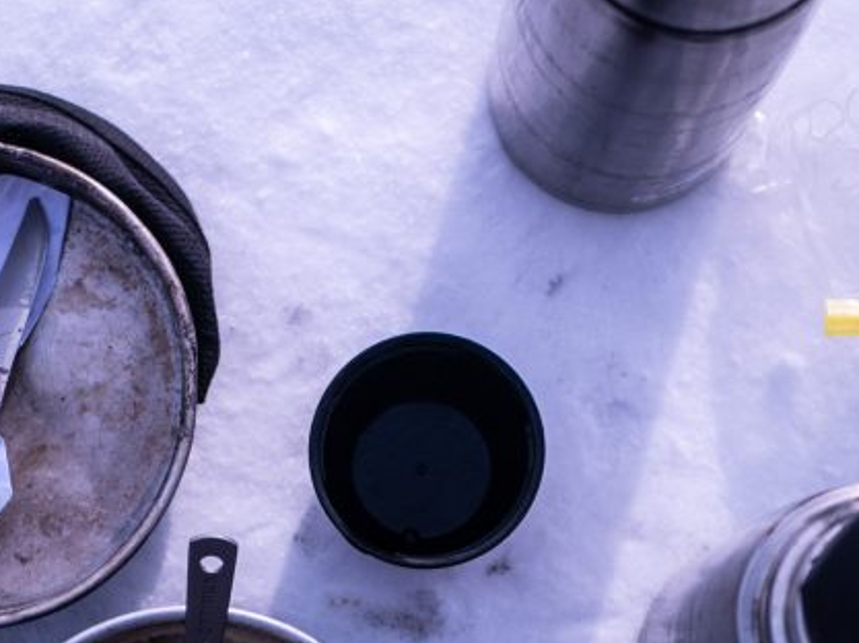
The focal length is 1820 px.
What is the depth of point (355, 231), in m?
0.659
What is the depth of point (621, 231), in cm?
65.7
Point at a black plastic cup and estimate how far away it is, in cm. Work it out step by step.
Pixel: (427, 450)
Edges: (351, 543), (499, 359)
Apparent size = √((499 − 351)² + (543 − 359)²) = 236 px
True size ≈ 8.1 cm
Depth = focal length × true size ÷ apparent size = 1820 × 8.1 ÷ 236 = 62.5 cm
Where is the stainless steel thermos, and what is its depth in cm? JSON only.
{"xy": [831, 639], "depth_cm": 50.0}
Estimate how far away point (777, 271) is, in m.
0.657
